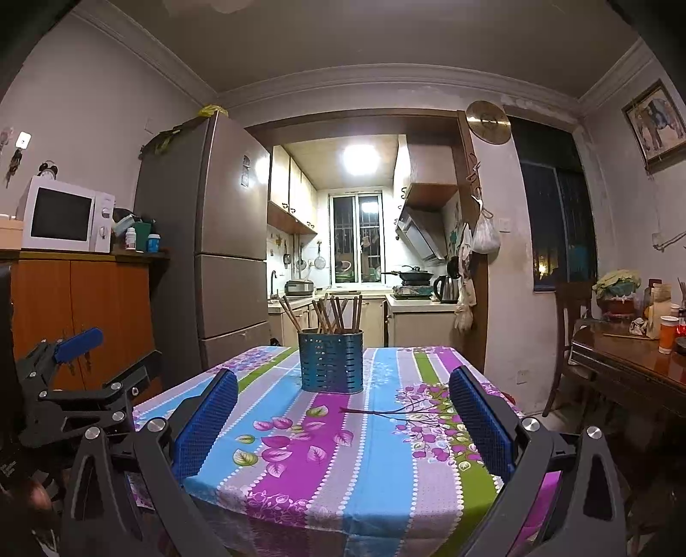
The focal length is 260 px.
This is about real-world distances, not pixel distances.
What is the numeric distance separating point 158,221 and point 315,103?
4.349 feet

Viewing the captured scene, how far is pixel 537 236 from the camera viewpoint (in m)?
1.408

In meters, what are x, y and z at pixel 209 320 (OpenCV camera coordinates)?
(-0.548, 0.119, 0.997)

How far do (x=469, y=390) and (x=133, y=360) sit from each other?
45.53 inches

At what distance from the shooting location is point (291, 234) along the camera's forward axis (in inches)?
143.86

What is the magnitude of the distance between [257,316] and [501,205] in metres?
1.613

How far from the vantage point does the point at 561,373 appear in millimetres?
1273

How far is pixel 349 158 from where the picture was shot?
2.702 m

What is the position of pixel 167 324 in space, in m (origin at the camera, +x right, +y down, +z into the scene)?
(-0.793, 0.148, 1.006)

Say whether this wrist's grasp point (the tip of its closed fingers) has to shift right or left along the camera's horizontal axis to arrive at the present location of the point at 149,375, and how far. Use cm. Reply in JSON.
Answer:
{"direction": "left", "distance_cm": 13.0}

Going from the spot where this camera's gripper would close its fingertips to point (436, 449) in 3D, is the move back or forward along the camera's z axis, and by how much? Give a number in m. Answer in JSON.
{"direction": "forward", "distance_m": 0.194}

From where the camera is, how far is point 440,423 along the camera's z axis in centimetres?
39.7

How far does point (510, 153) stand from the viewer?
53.34 inches

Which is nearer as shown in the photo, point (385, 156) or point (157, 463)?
point (157, 463)

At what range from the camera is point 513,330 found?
1.405 m

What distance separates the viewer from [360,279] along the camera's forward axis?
12.725ft

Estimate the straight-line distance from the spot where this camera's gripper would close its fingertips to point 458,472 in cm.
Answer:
28.0

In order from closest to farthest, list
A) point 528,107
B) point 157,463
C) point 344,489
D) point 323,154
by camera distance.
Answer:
point 157,463, point 344,489, point 528,107, point 323,154

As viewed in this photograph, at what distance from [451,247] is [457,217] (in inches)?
12.82

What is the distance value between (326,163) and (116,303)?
268.6 cm

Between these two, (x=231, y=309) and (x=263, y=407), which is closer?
(x=263, y=407)

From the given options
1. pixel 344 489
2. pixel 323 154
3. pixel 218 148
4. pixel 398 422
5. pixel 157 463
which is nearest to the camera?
pixel 157 463

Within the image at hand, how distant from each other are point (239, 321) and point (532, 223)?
1.895 meters

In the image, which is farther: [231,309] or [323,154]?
[323,154]

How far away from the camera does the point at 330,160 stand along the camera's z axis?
9.048ft

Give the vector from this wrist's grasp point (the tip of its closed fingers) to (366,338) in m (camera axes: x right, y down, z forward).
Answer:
(0.310, 0.555, 3.151)

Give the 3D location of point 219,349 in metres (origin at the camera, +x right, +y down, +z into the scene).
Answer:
(-0.530, 0.252, 1.040)
